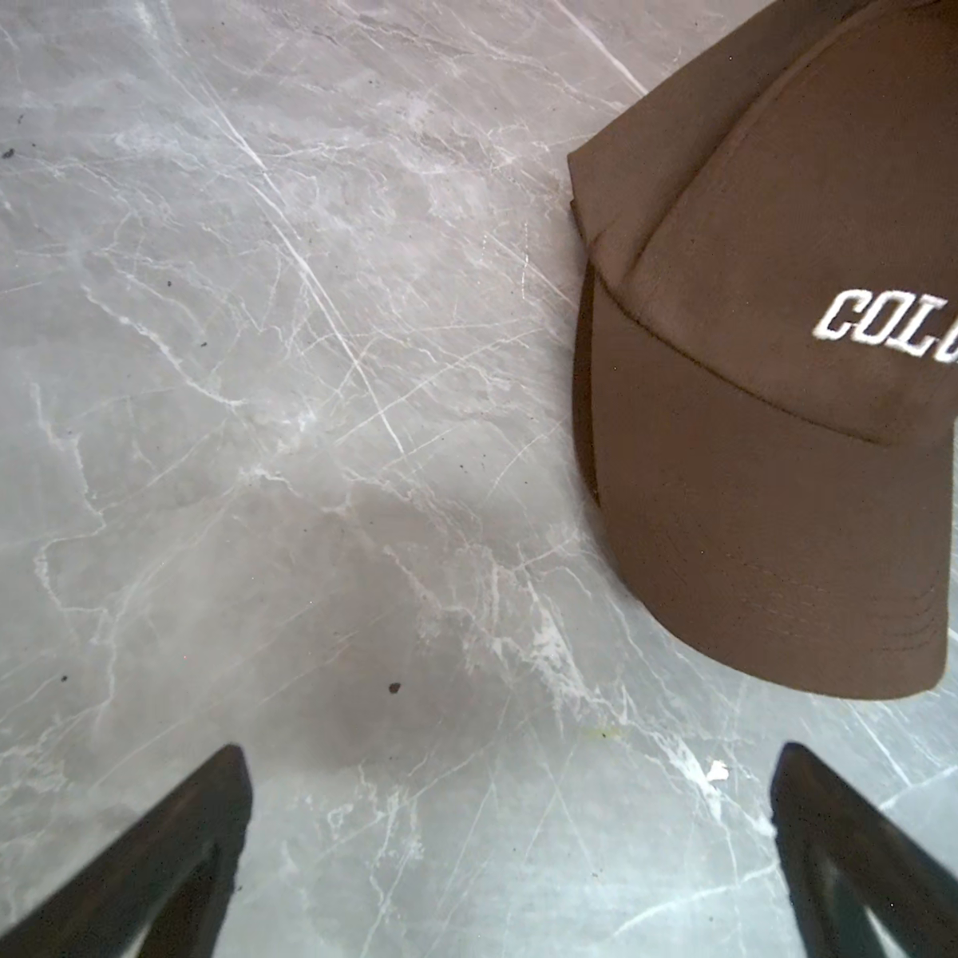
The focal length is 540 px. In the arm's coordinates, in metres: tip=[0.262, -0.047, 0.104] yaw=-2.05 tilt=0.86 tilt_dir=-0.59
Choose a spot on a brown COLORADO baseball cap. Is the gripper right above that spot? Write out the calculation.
Brown COLORADO baseball cap: at (802, 373)
Where the gripper would land: (482, 740)
Error right in the image ~ 0.100 m
Error up in the image ~ 0.106 m
Image right, in the arm's axes = (cos(yaw), sin(yaw)) = (cos(-2.05), sin(-2.05)) = (-0.461, -0.887)
Image up, in the arm's axes = (-sin(yaw), cos(yaw)) = (0.887, -0.461)
Move = error right * image right + error up * image up = 0.100 * (-0.461, -0.887) + 0.106 * (0.887, -0.461) = (0.048, -0.138) m
New position = tip + move = (0.262, -0.047) + (0.048, -0.138) = (0.310, -0.185) m
Distance to move = sqrt(0.048**2 + (-0.138)**2) = 0.146 m
Lined up (within 0.02 m)? 0.146 >= 0.02, so no
